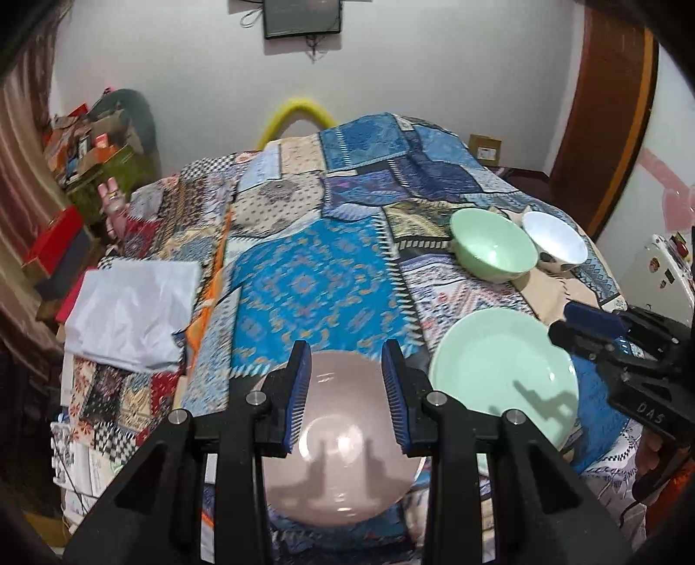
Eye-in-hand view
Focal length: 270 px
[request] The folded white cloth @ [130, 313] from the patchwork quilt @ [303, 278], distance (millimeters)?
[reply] About 474 mm, straight-line.
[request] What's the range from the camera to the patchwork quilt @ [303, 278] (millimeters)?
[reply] 359 mm or so.
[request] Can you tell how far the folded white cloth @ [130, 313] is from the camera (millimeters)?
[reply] 469 mm or so.
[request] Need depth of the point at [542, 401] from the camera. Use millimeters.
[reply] It's about 216 mm away.
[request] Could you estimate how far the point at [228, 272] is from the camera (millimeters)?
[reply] Roughly 411 mm.
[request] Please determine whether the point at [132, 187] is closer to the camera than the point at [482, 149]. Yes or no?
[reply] Yes.
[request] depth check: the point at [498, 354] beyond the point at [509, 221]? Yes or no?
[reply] No.
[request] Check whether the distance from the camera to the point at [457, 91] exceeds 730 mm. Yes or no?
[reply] Yes.
